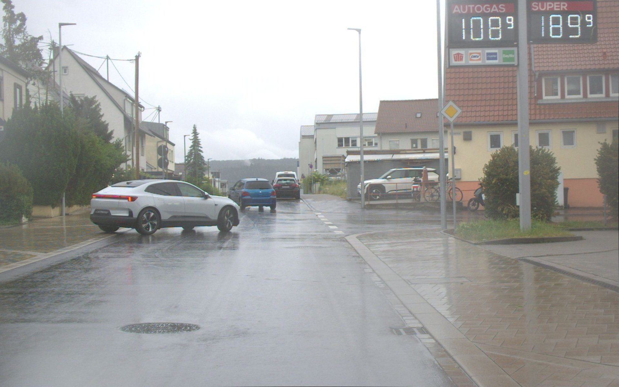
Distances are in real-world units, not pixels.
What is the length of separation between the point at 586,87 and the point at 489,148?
5.03 m

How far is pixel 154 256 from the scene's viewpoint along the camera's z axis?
30.9 m

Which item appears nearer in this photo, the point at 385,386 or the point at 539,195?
the point at 385,386

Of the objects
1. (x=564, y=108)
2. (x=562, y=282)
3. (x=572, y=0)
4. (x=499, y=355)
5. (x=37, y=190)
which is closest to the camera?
(x=499, y=355)

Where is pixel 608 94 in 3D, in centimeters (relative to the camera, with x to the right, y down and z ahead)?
(1332, -419, 4881)

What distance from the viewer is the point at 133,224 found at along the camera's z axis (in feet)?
100

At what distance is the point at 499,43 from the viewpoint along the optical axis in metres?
27.0

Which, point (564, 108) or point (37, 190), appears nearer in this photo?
point (37, 190)

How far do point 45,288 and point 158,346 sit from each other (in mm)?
35238

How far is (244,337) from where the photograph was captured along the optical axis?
10859mm

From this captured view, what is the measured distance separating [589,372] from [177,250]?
2364 cm

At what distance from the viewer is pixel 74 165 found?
146 feet

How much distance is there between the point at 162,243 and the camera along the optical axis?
31.1 metres

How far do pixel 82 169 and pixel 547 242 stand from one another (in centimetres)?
2612

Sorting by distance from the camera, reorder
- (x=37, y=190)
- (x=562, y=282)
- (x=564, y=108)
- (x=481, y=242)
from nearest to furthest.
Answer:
(x=562, y=282) < (x=481, y=242) < (x=37, y=190) < (x=564, y=108)

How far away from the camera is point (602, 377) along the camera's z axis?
8.35 metres

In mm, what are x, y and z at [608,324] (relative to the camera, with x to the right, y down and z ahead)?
(3000, 1337, 11003)

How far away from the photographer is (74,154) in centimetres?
4447

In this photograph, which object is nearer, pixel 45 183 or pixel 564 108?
pixel 45 183

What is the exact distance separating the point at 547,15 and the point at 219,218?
1196cm

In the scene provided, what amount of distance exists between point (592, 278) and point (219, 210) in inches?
723

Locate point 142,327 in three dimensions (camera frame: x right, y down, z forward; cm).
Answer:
(-169, 140, 1131)

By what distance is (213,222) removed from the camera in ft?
106
